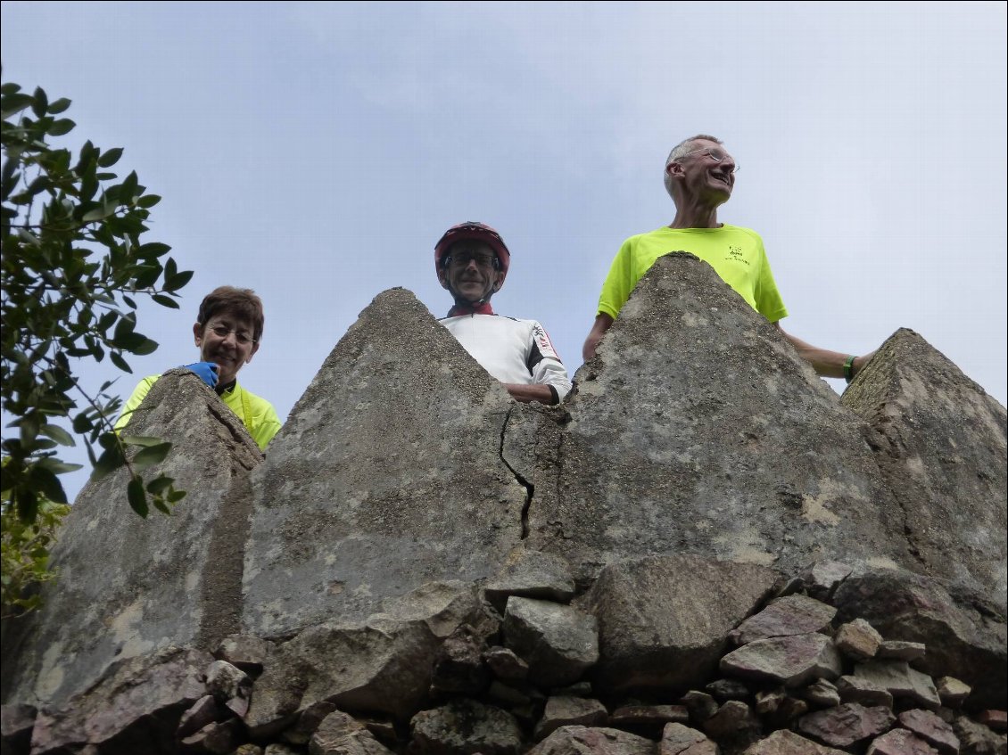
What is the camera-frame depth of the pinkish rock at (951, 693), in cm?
374.2
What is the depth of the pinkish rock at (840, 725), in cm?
354.5
